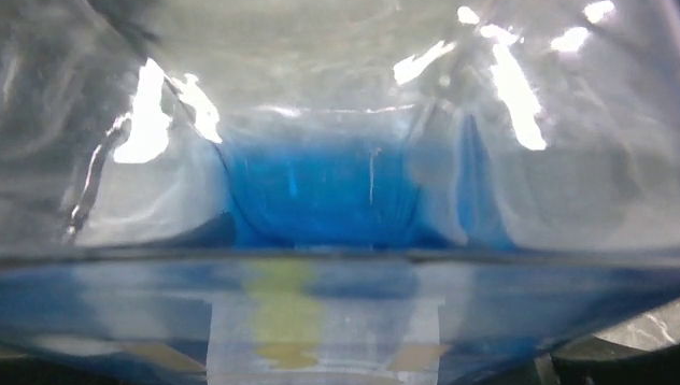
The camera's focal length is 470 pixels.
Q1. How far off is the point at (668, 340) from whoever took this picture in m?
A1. 0.286 m.

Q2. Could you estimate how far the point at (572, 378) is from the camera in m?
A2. 0.051 m.

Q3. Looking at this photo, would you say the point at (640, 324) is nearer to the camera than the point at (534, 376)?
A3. No.

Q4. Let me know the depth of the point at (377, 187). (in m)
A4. 0.336 m.

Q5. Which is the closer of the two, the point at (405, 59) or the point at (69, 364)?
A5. The point at (69, 364).

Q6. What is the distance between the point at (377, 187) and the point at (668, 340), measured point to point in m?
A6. 0.209 m.

